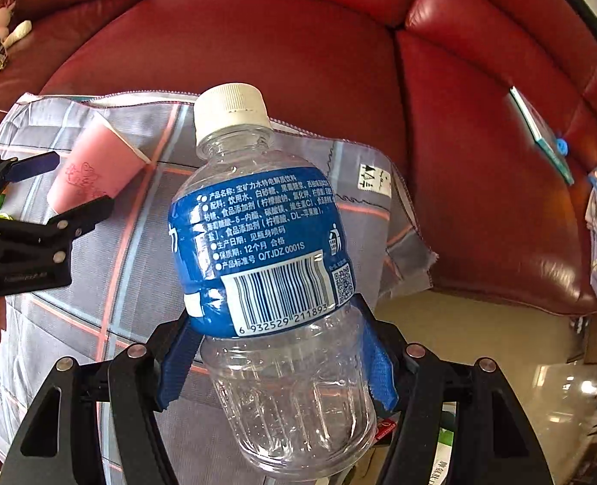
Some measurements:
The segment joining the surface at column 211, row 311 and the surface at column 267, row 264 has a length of 2.5 cm.
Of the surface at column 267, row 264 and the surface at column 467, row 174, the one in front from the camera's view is the surface at column 267, row 264.
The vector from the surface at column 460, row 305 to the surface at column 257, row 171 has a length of 90.4 cm.
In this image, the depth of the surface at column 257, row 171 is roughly 8.4 cm.
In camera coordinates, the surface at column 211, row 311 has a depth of 8.1 cm.
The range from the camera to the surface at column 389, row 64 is 41.6 cm.
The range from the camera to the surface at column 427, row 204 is 33.5 cm.
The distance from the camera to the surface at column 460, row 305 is 75.2 cm.
